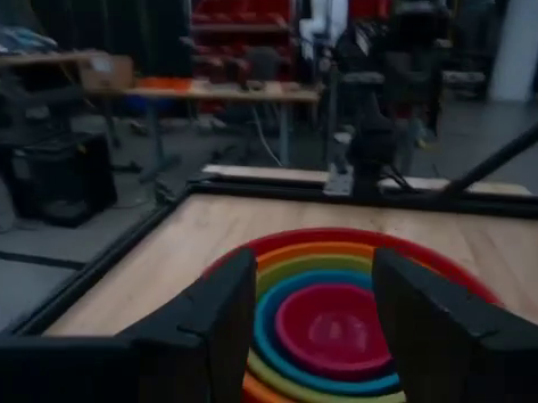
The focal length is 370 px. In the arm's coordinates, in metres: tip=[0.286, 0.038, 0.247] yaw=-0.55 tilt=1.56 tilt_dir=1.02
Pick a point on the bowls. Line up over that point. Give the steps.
Bowls: at (320, 318)
Going straight down, the gripper lands: below the image
Offset right in the image ≈ 0.023 m
Offset up in the image ≈ 0.211 m
Image right, in the arm's axes = (cos(yaw), sin(yaw)) = (cos(-0.55), sin(-0.55)) = (0.853, -0.523)
Image up, in the arm's axes = (-sin(yaw), cos(yaw)) = (0.523, 0.853)
Move = offset right × image right + offset up × image up = 0.023 × (0.853, -0.523) + 0.211 × (0.523, 0.853) = (0.130, 0.168) m
New position = tip + move = (0.286, 0.038) + (0.130, 0.168) = (0.416, 0.206) m
Length of the move = √(0.130² + 0.168²) = 0.212 m
Already lined up (within 0.02 m)? 0.212 ≥ 0.02, so no
